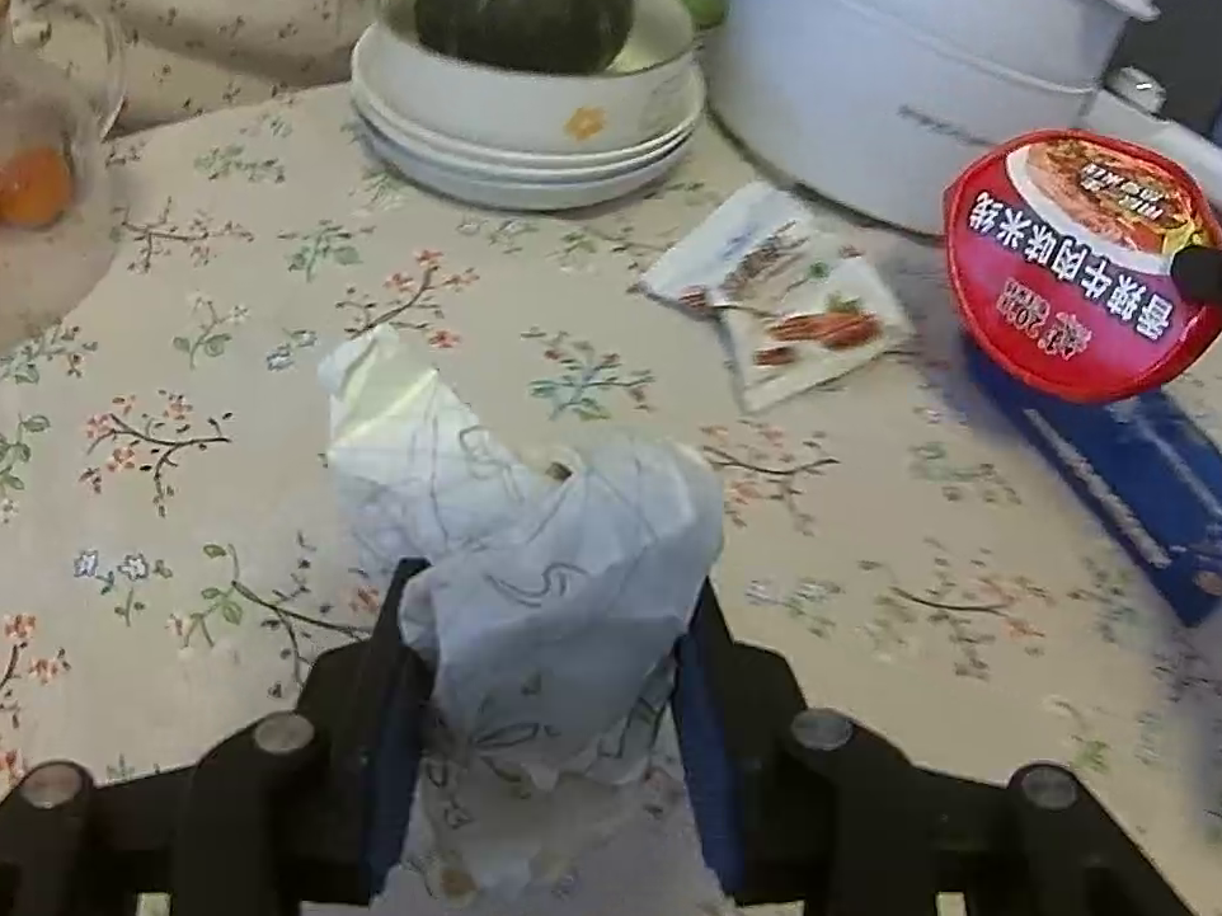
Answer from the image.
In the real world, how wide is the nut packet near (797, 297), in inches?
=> 3.3
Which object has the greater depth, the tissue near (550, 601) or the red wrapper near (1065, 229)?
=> red wrapper
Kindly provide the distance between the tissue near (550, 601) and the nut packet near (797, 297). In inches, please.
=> 9.3
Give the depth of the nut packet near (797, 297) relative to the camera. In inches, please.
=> 11.8
